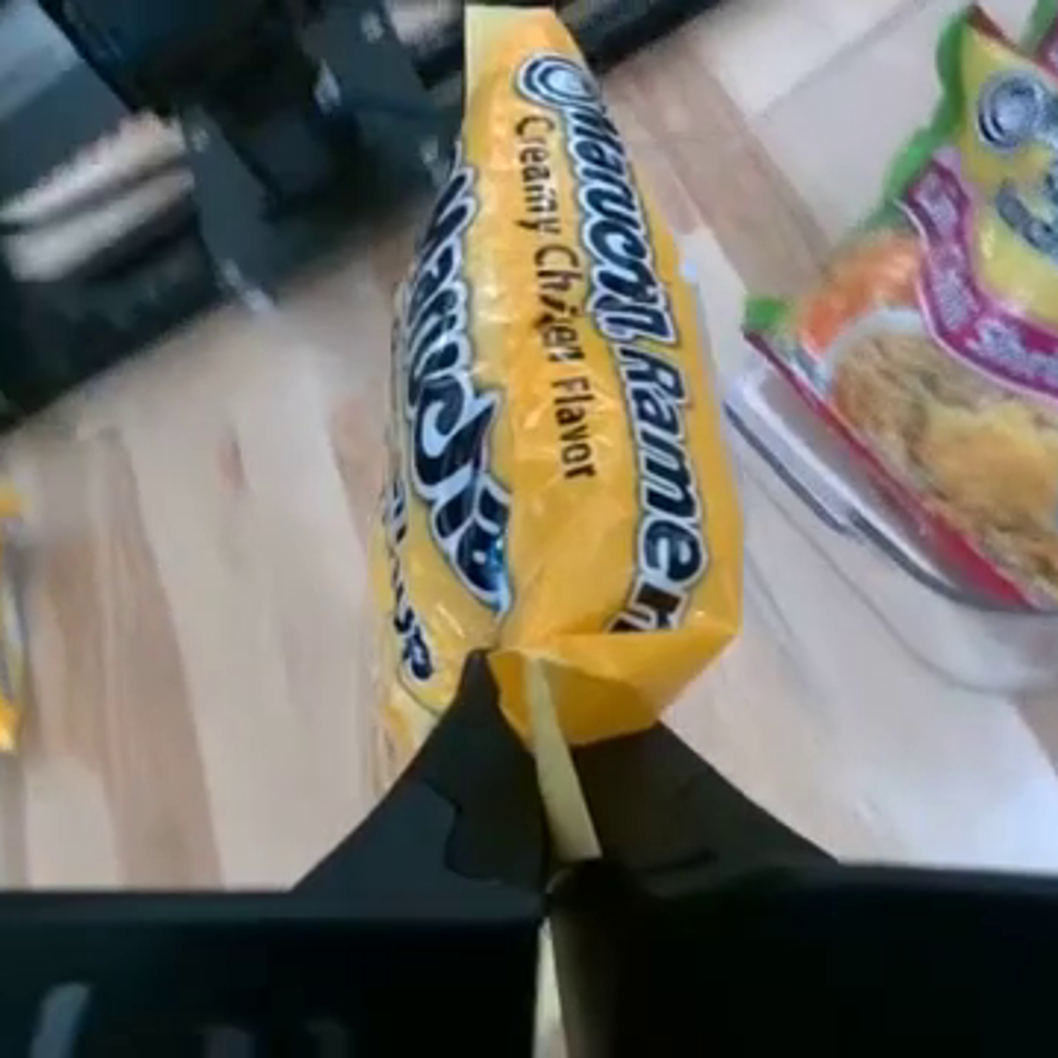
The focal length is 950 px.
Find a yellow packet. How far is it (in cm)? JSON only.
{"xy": [562, 515], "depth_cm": 9.5}
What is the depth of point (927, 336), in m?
0.261
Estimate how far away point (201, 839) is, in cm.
35.7
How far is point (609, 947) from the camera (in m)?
0.068
